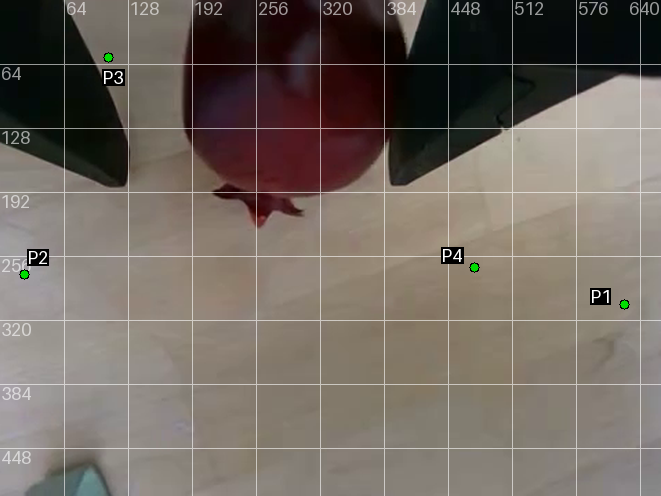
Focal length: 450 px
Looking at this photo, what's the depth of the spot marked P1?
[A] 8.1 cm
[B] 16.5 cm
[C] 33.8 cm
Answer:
B
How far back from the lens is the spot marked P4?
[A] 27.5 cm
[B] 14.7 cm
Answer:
B
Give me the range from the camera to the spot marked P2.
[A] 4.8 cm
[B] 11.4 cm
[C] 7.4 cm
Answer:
B
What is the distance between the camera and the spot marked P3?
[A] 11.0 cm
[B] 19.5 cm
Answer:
A
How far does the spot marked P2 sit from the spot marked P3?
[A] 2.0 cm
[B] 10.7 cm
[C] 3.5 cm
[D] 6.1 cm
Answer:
D
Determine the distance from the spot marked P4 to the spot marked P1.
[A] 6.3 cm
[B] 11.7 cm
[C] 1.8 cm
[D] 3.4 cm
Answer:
A
